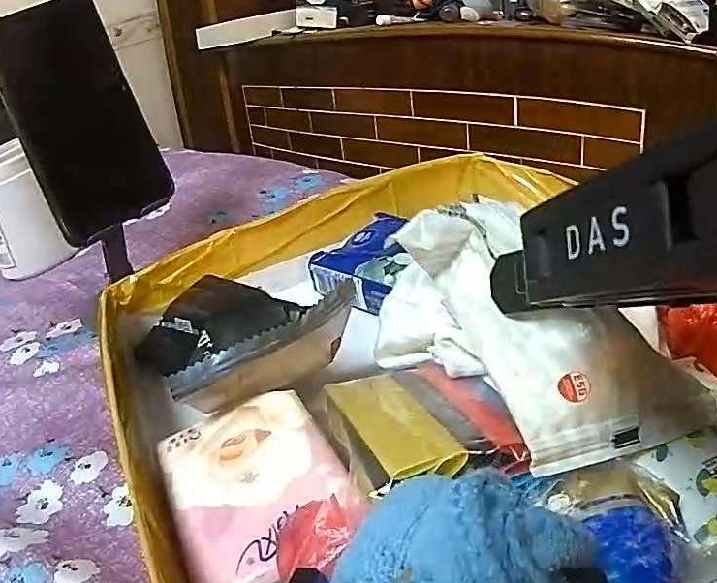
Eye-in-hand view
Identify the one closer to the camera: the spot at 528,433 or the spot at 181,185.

spot at 528,433

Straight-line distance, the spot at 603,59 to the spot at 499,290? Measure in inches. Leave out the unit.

30.5

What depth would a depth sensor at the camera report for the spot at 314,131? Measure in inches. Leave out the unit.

49.6

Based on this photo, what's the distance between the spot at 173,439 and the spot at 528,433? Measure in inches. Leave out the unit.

4.6

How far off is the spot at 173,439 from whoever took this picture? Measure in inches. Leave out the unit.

7.6

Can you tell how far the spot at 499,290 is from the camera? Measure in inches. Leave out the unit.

6.5

